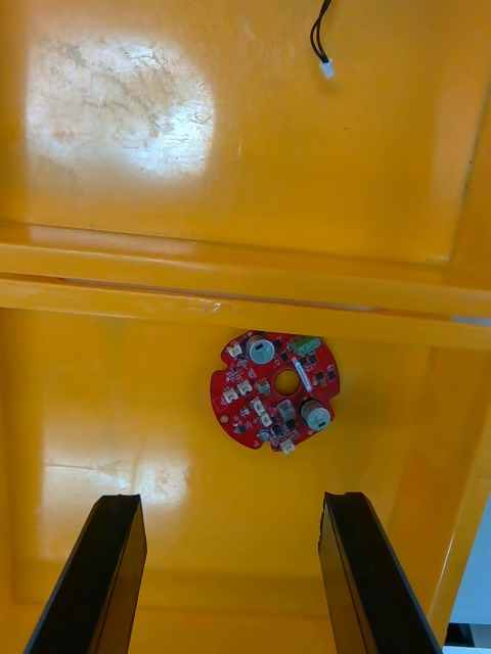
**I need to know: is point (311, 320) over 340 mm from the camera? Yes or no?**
No

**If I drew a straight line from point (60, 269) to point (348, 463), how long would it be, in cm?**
About 24 cm

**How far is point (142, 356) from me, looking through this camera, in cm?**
About 28 cm

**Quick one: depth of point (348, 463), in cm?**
About 31 cm

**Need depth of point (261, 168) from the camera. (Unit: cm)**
About 25 cm

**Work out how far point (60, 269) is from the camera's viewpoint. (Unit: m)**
About 0.20 m

